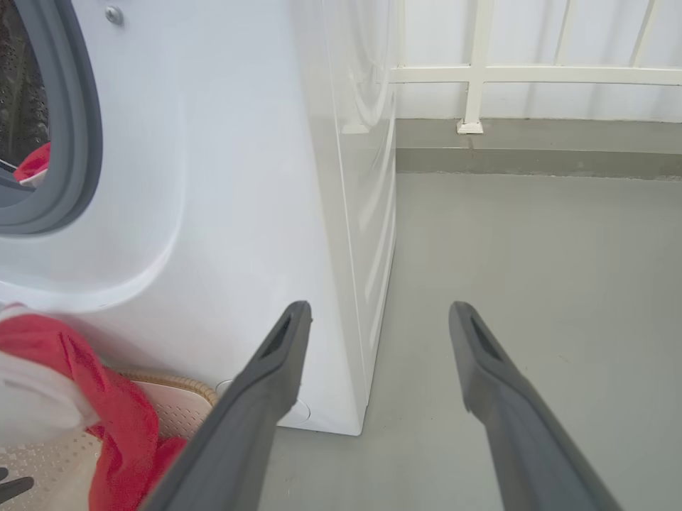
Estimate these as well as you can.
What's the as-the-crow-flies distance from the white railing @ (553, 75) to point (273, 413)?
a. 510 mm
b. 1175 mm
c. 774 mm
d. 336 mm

b

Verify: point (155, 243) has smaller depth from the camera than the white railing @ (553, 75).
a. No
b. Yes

b

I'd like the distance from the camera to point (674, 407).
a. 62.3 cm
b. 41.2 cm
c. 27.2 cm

b

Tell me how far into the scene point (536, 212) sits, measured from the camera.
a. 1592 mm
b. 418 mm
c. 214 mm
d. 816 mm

d

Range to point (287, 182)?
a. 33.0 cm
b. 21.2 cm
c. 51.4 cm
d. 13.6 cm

b

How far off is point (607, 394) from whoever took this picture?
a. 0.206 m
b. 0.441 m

b

